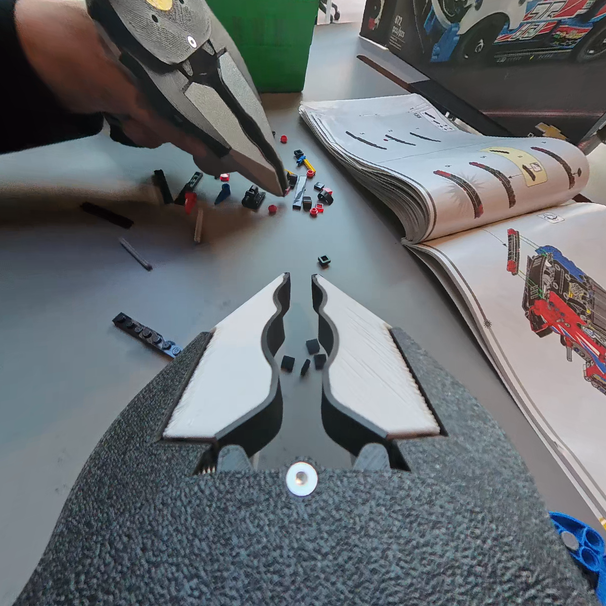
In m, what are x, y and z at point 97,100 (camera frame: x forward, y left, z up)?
(0.191, 0.143, 0.141)

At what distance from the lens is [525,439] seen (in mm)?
167

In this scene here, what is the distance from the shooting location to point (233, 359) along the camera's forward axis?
8.3 cm

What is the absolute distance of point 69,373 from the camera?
0.540ft

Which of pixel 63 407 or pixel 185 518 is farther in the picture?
pixel 63 407

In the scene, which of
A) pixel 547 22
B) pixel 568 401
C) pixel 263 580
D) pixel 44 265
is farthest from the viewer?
pixel 547 22

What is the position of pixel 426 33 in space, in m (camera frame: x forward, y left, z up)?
(0.431, -0.197, 0.427)

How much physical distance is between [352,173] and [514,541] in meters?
0.294

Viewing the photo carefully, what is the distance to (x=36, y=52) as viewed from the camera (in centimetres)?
17.2

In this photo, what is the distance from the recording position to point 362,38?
20.61 inches

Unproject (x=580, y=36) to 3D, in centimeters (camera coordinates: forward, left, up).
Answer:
(29.2, -30.0, 28.7)

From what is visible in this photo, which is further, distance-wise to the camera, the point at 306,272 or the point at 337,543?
the point at 306,272

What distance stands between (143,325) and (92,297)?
0.044m

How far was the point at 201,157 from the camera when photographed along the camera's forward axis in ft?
0.714

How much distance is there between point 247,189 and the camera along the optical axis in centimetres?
26.7

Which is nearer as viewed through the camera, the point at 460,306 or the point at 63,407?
the point at 63,407

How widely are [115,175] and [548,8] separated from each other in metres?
0.505

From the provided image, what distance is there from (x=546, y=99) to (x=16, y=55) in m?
0.513

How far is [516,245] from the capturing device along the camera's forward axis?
220 mm

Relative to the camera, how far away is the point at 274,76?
0.357 metres

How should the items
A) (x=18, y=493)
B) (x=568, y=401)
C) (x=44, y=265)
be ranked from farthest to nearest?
(x=44, y=265) > (x=568, y=401) > (x=18, y=493)

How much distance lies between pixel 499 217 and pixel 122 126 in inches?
12.77

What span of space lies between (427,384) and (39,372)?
0.212 m
